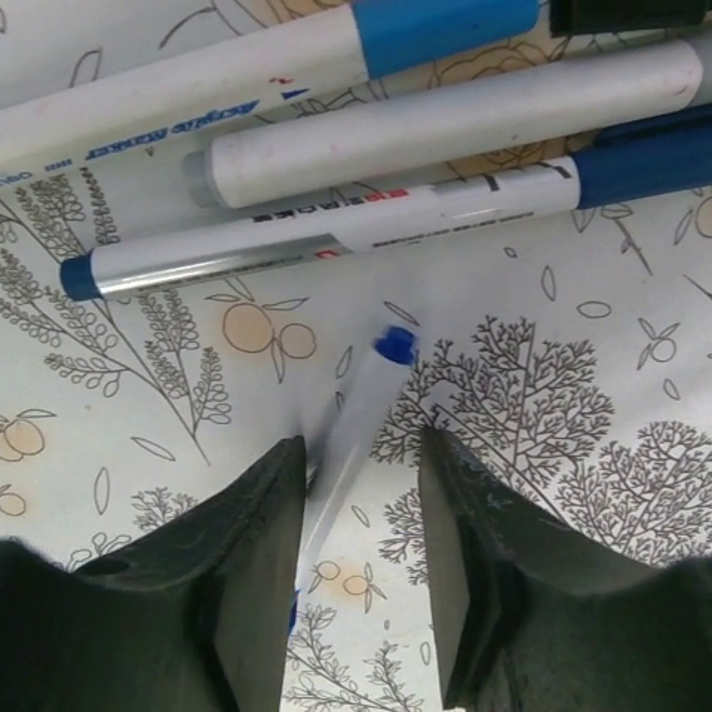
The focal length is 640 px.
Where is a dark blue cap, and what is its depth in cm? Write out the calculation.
Position in the image: (694, 147)
Endpoints: (683, 121), (695, 187)
Apparent span = sqrt((695 - 683)**2 + (187 - 121)**2) = 67 px
Real span ~ 1.2 cm
Distance = focal length * real span / apparent span = 640 * 1.2 / 67 = 11.5 cm
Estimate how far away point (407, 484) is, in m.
0.156
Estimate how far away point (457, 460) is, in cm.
11.8
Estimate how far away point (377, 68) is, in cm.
11.0
